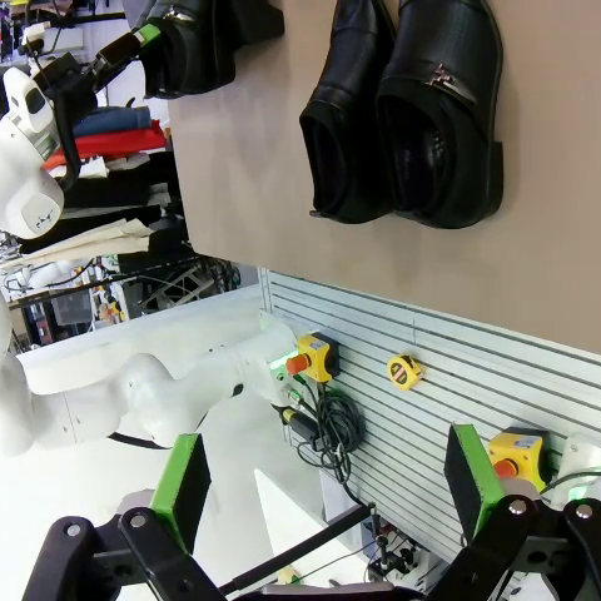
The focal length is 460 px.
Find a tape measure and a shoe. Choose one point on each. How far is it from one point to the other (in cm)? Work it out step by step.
Tape measure: at (403, 369), depth ≈ 75.9 cm
Shoe: at (437, 93), depth ≈ 31.8 cm
Offset across the image ≈ 27.6 cm
Depth offset = 75.9 - 31.8 = 44.1 cm
Straight-line distance = sqrt(offset across the image^2 + depth offset^2) = sqrt(27.6^2 + 44.1^2) = 52.0 cm
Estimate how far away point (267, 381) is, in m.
0.997
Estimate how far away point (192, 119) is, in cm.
88.3
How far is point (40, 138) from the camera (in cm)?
44.7
